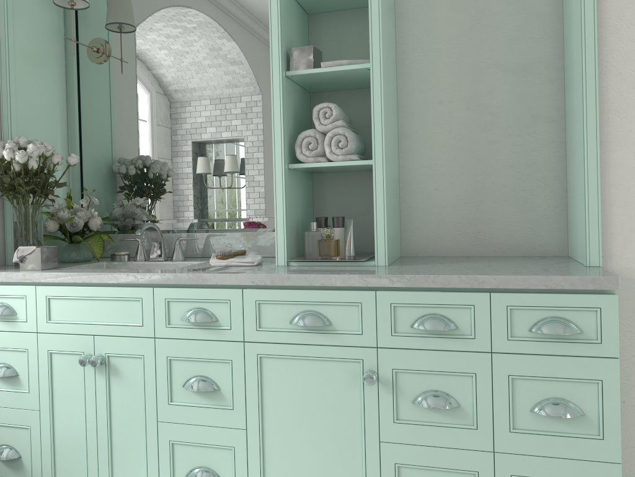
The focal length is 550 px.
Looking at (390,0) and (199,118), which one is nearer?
(390,0)

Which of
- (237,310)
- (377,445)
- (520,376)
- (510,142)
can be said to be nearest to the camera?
(520,376)

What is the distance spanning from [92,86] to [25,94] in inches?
14.9

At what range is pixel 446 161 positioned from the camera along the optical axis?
8.74ft

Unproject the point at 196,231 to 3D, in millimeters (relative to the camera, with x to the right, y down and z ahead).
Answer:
(-663, 88, 3021)

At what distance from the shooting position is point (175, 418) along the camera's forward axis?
2279mm

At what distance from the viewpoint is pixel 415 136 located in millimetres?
2701

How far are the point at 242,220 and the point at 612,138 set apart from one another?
70.1 inches

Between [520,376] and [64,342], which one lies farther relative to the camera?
[64,342]

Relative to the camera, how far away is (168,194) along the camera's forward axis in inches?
121

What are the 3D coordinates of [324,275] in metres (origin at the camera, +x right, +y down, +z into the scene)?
(0.02, 0.23, 2.09)

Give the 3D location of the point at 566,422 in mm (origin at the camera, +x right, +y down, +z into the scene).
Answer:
(849, 706, 1873)

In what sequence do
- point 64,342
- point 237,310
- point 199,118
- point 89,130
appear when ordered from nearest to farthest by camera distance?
point 237,310 → point 64,342 → point 199,118 → point 89,130

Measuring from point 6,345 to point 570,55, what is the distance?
282 centimetres

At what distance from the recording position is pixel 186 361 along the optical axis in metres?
2.27

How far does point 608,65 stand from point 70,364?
8.31 ft

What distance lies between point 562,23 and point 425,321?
1551mm

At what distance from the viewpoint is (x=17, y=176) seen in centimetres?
274

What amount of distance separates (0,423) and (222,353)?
119 centimetres

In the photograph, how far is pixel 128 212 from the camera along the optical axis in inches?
124

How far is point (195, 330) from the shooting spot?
2246mm

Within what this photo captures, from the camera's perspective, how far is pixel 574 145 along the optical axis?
2305 millimetres
